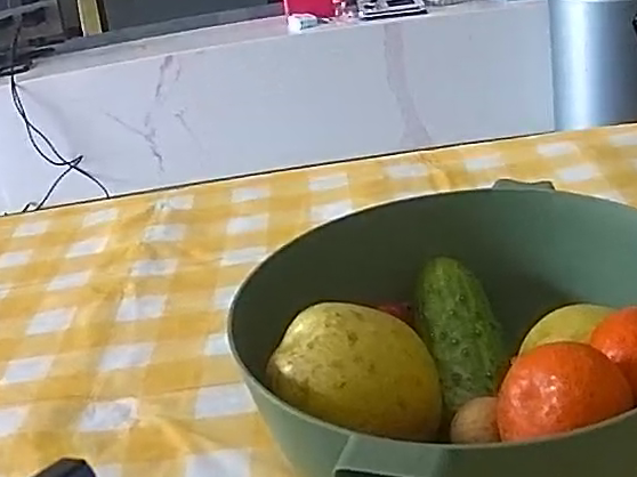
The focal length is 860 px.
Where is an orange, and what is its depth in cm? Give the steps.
Pixel: (564, 385)
Endpoints: (497, 403), (619, 370)
Size in the image = √((619 − 497)² + (403 − 370)²) = 126 px
True size ≈ 4.1 cm
Distance from the camera = focal length × true size ÷ size in the image = 860 × 4.1 ÷ 126 = 28.0 cm
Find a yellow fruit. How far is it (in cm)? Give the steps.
Pixel: (348, 364)
Endpoints: (277, 347), (440, 388)
Size in the image = √((440 − 277)² + (388 − 347)²) = 168 px
True size ≈ 6.2 cm
Distance from the camera = focal length × true size ÷ size in the image = 860 × 6.2 ÷ 168 = 31.7 cm
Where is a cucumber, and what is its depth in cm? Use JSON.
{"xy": [457, 323], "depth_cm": 37.5}
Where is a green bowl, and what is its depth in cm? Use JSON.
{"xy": [539, 245], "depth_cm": 41.8}
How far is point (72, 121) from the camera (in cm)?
182.6
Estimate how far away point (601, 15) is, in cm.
160.6
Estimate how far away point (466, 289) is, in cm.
39.4
